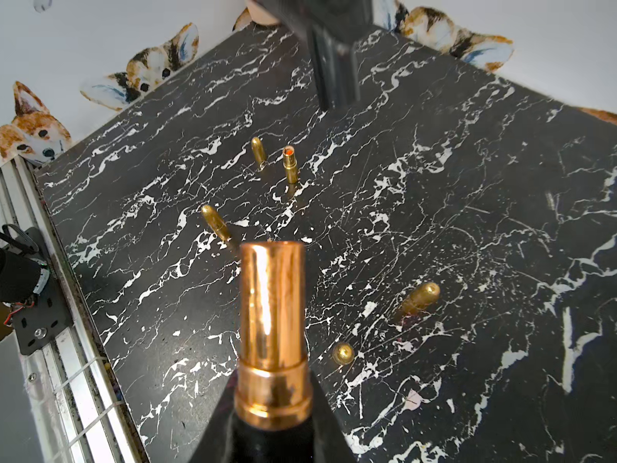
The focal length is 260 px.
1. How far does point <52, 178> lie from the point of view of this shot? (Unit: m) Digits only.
0.442
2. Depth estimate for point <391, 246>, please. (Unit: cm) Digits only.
35.2
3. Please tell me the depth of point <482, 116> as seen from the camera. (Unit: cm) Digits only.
43.2
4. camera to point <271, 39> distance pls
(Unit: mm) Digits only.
567
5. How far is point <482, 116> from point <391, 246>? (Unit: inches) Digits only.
10.0
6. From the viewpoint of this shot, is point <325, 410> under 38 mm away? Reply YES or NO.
NO.
